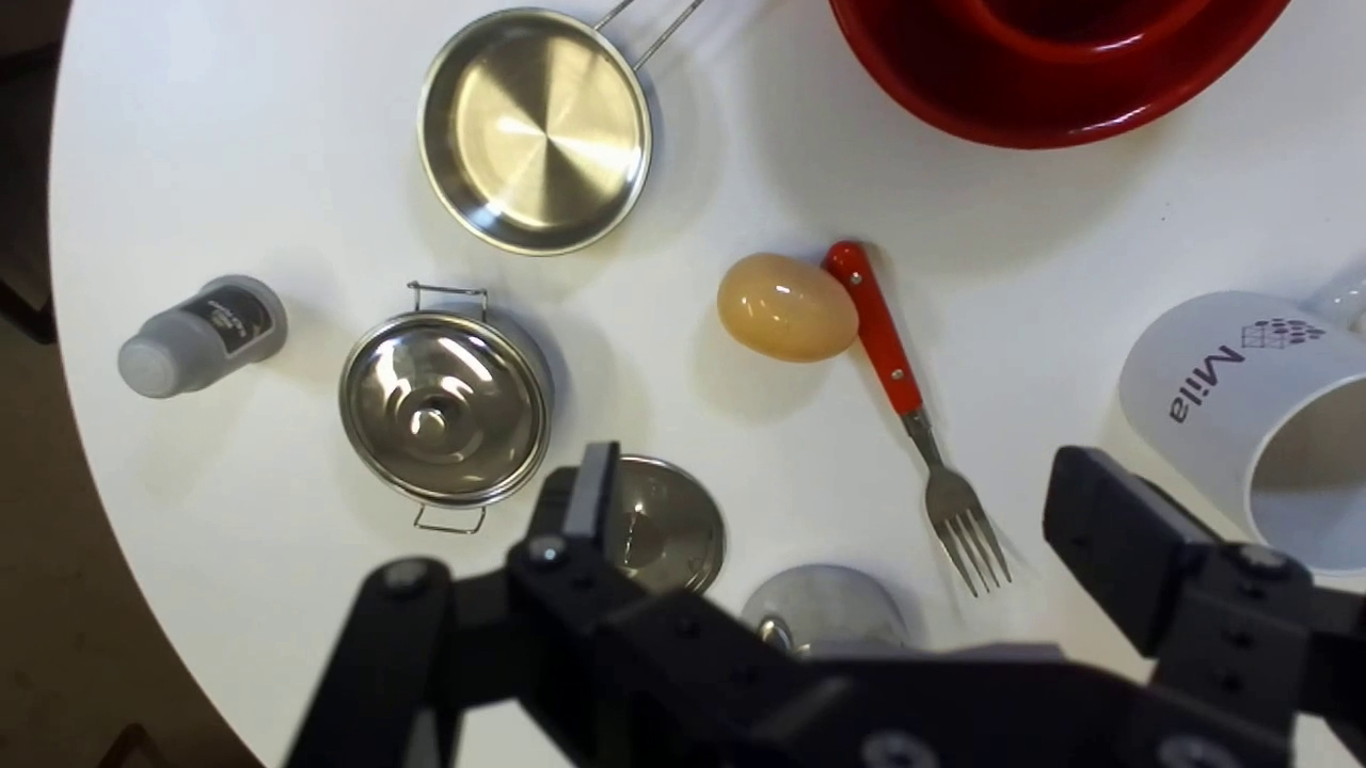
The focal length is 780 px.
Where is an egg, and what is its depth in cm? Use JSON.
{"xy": [784, 305], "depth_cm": 32.1}
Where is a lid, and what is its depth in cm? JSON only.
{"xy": [443, 398], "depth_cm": 34.8}
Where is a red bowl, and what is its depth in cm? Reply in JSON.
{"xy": [1007, 99], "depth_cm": 27.4}
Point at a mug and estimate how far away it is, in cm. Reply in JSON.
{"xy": [1244, 366], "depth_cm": 28.9}
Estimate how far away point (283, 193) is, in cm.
36.4
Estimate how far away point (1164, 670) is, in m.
0.087
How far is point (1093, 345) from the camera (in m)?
0.357
